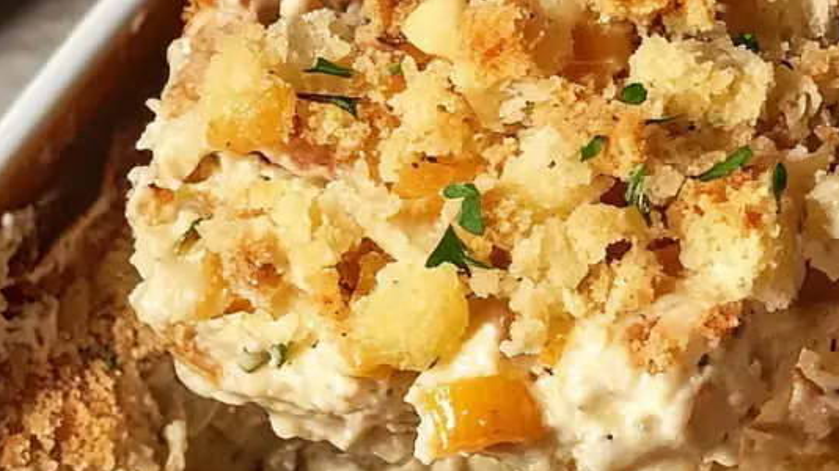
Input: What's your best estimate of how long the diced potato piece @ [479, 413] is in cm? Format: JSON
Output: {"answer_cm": 1.9}
